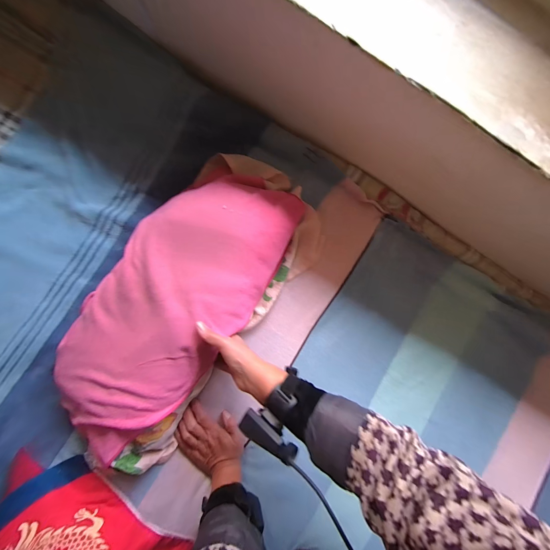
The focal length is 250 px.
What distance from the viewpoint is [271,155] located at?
498mm

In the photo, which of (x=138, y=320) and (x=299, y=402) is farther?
(x=138, y=320)

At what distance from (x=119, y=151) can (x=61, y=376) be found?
0.420m

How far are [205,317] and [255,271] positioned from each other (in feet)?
0.385

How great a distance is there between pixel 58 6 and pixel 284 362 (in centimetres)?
80.2

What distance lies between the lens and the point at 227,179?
0.482m

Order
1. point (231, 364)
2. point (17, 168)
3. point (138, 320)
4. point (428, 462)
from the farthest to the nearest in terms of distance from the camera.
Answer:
point (17, 168) → point (138, 320) → point (231, 364) → point (428, 462)

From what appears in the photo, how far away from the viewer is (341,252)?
515 millimetres

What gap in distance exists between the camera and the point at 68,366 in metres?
0.422

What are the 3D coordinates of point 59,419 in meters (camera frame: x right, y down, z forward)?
(-0.392, 0.263, 0.459)

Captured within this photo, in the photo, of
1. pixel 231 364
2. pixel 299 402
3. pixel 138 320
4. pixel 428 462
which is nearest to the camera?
pixel 428 462

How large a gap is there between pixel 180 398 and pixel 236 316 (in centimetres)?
17.5

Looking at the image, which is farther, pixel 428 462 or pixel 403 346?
pixel 403 346

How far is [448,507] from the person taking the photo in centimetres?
21.5

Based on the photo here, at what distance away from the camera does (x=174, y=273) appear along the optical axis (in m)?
0.437

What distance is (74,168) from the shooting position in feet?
1.611

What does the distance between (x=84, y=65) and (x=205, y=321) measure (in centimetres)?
56.8

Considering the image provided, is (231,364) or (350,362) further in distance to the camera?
(350,362)

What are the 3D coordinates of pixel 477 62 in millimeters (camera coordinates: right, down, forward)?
(252, -264, 313)

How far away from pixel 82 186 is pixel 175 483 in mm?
601

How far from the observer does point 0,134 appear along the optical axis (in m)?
0.496

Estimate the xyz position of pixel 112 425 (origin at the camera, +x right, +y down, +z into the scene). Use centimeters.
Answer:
(-26.0, 24.1, 40.4)

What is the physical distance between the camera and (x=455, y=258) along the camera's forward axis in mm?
547
